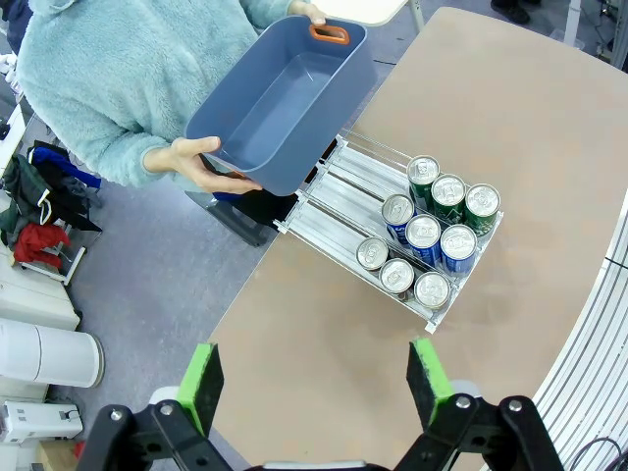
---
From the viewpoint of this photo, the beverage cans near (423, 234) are 49.1 cm away.
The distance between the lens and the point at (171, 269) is 199.7 cm.
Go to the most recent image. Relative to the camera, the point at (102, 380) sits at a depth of 195.0 cm.
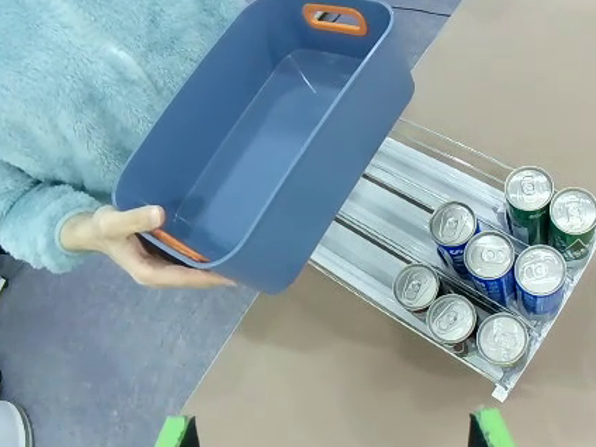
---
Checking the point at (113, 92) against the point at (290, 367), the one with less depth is the point at (113, 92).
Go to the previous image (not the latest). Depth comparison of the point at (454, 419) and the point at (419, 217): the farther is the point at (419, 217).
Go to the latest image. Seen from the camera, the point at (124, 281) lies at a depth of 210.0 cm.
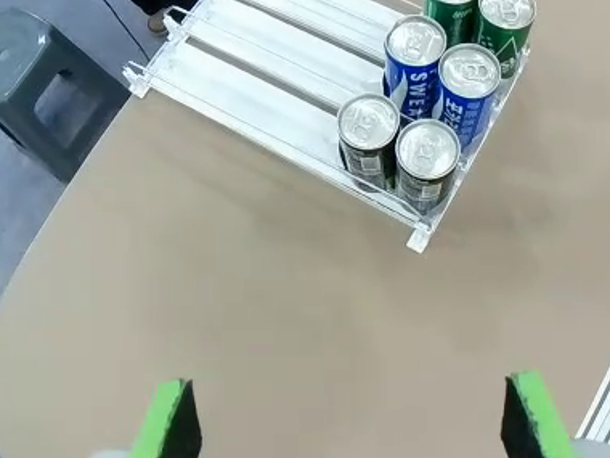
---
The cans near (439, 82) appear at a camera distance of 45.1 cm.
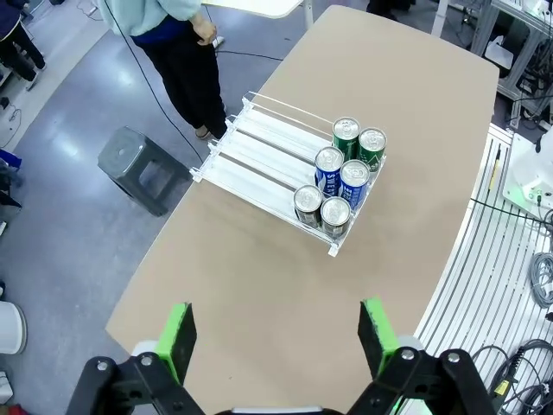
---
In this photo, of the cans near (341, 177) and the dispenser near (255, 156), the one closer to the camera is the cans.
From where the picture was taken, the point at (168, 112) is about 196.6 cm away.
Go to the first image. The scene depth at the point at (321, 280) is 68.2 cm.
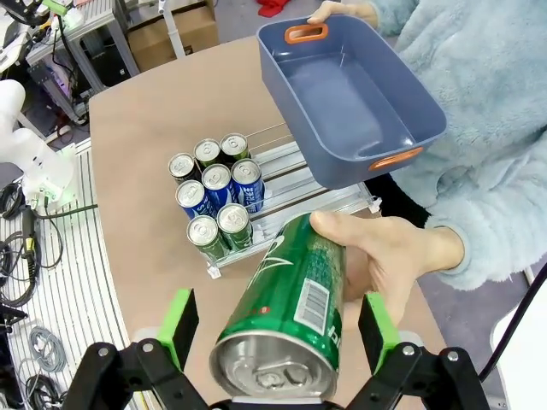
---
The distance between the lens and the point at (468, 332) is 132.8 cm.
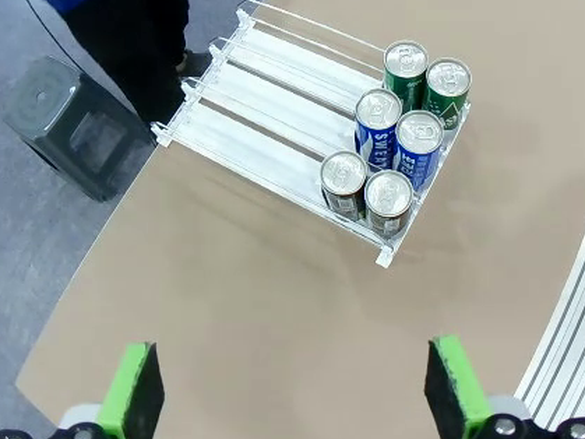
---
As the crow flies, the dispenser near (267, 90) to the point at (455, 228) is 33.0 cm.
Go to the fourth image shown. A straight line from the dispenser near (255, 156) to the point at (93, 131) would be 195.7 cm long.
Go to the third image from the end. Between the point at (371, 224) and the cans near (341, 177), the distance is 16.5 cm.
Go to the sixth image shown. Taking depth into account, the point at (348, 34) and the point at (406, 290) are 38.6 cm apart.
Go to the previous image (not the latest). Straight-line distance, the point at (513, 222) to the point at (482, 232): 6.0 cm.
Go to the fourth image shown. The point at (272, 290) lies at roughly 62.0 cm from the camera.
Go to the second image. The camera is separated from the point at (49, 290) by 231.5 cm.
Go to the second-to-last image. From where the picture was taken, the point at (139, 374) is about 8.5 cm away.
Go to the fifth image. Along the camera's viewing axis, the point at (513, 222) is 27.8 cm out.
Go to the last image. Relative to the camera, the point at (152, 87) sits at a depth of 127.4 cm.
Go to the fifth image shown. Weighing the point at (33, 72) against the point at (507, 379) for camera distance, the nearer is the point at (507, 379).
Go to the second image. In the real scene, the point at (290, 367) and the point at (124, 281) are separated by 160.1 cm, point to point.
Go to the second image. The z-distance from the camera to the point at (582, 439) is 48.6 cm.
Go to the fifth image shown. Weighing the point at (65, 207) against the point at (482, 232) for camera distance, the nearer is the point at (482, 232).
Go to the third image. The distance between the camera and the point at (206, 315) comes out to 56.8 cm.
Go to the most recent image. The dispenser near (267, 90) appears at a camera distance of 71.5 cm.
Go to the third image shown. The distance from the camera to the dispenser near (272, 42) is 63.4 cm.
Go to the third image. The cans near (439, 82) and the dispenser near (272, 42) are 25.2 cm apart.
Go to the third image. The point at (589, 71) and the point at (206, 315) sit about 49.1 cm from each other.
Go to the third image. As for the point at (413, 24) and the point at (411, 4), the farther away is the point at (411, 4).
